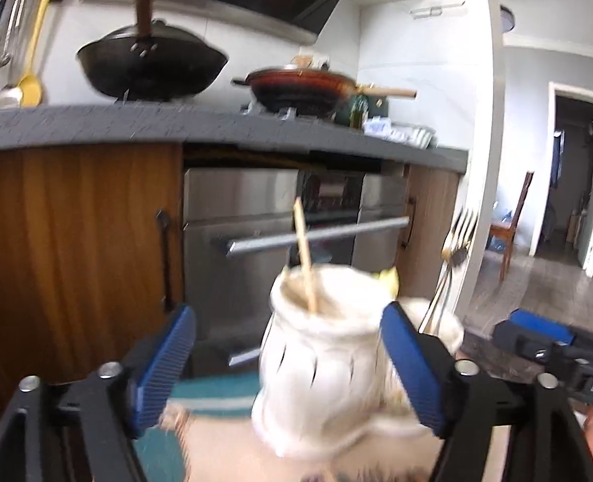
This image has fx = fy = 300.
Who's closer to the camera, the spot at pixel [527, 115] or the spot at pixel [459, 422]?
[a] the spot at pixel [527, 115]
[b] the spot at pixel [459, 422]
[b] the spot at pixel [459, 422]
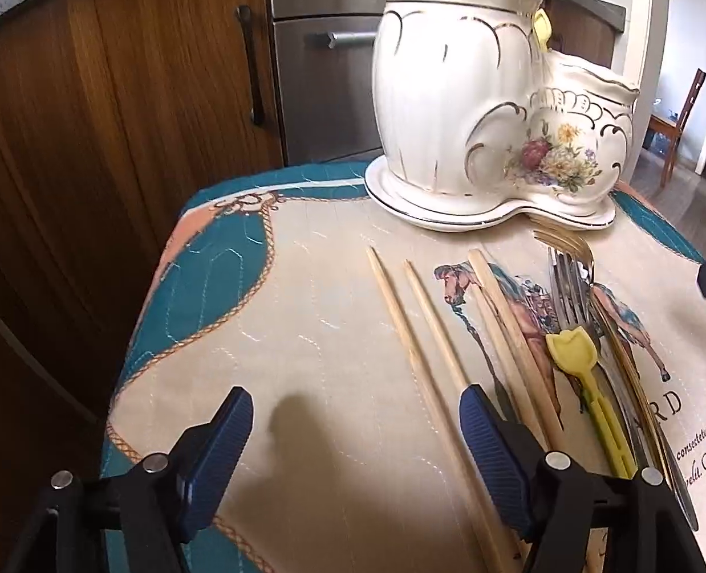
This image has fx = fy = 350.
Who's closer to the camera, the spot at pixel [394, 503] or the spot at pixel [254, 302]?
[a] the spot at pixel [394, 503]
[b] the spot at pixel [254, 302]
[a] the spot at pixel [394, 503]
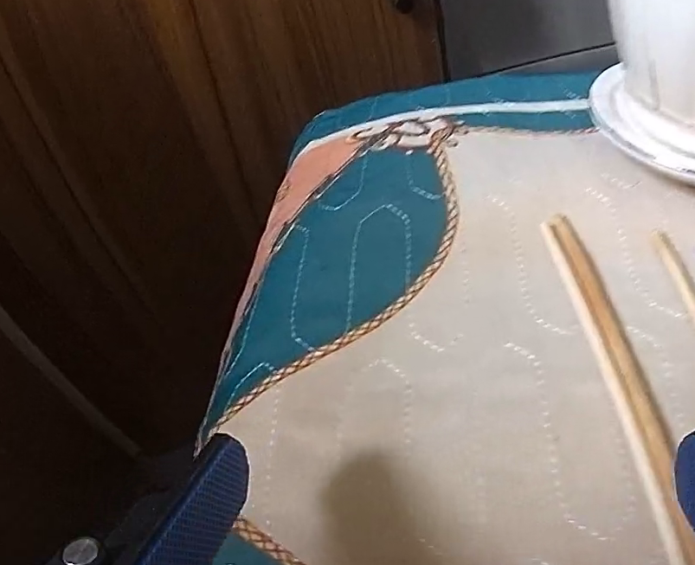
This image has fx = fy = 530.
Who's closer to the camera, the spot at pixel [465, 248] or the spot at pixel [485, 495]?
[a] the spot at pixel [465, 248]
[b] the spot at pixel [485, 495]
[b] the spot at pixel [485, 495]
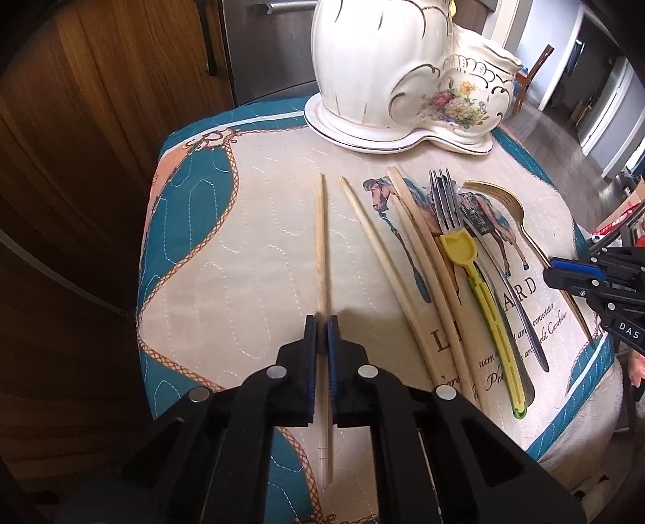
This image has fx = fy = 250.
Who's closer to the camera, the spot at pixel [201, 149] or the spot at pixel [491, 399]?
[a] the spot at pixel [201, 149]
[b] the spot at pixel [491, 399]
[b] the spot at pixel [491, 399]
